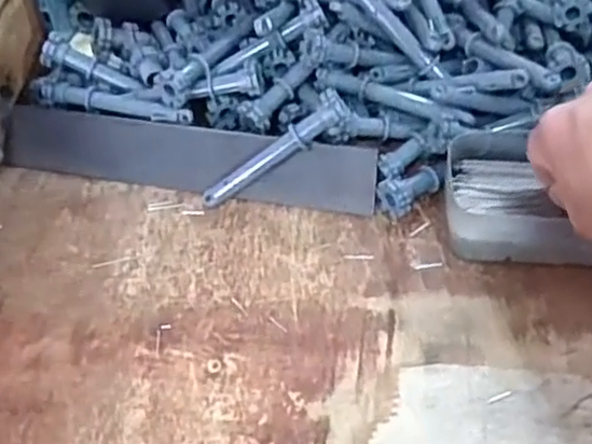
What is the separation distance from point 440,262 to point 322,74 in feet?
0.441

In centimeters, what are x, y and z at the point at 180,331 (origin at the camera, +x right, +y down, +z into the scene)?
(-5.7, 5.4, 36.0)

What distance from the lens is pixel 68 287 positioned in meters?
0.381

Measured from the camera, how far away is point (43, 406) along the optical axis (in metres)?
0.336

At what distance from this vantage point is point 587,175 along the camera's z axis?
29.1 cm

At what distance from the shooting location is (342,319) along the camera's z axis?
361mm

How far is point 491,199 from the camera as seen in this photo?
38.1 cm

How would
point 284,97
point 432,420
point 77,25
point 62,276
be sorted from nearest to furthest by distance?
1. point 432,420
2. point 62,276
3. point 284,97
4. point 77,25

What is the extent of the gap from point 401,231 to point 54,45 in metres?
0.237

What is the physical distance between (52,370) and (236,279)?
0.101 meters

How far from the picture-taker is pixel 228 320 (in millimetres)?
364

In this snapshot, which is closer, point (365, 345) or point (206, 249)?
point (365, 345)

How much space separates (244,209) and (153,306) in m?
0.078

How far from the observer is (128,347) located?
14.01 inches

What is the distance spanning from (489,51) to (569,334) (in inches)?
6.86

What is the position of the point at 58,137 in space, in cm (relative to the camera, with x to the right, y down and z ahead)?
(-15.2, -5.4, 46.4)

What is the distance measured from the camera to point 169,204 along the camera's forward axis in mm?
418

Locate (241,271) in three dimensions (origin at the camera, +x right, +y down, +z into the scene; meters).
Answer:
(-0.029, 0.026, 0.384)

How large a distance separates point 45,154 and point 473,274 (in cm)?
27.3

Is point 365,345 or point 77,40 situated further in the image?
point 77,40

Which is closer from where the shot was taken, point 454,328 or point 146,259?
point 454,328

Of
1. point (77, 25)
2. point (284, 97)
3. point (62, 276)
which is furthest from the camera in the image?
point (77, 25)

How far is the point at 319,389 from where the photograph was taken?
33.7 centimetres
